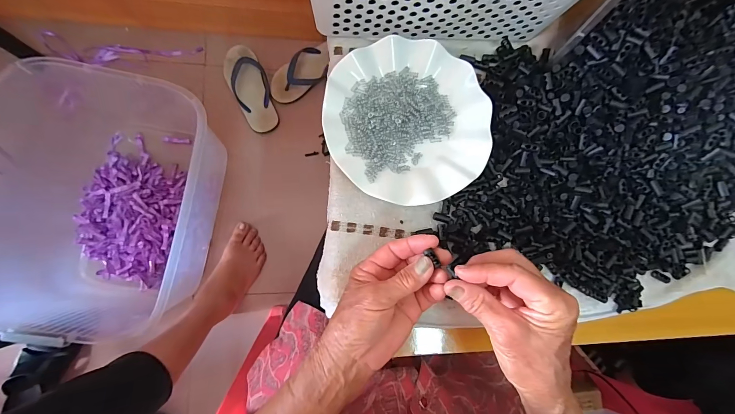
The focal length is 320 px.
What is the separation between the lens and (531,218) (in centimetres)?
35.3

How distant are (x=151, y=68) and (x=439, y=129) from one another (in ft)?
2.72

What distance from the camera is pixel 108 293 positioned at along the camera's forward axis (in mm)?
774

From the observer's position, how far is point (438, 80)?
364mm

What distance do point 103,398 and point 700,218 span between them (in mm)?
810

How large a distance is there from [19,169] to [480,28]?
3.410 feet

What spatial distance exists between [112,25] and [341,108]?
851mm

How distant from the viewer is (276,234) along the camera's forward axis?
0.88 metres

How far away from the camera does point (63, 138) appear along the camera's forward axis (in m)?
0.76

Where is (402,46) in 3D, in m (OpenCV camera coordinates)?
(0.040, -0.183, 0.360)

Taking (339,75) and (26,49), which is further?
(26,49)

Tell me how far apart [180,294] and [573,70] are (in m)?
0.83

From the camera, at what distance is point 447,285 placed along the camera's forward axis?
10.63 inches

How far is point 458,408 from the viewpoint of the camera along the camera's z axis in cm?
34.0

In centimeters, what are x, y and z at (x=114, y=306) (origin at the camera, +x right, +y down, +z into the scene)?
(-62.7, 24.8, 78.4)

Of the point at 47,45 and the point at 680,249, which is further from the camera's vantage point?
the point at 47,45

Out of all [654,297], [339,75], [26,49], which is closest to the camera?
[339,75]

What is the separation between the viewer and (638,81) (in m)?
0.33

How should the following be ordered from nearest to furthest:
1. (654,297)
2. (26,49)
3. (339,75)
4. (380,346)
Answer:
1. (380,346)
2. (339,75)
3. (654,297)
4. (26,49)

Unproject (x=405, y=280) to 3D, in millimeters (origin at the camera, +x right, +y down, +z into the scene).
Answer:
(34, 65, 279)

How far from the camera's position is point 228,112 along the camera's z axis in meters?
0.82

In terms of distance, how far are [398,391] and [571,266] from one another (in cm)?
23.9

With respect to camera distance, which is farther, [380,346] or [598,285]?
[598,285]
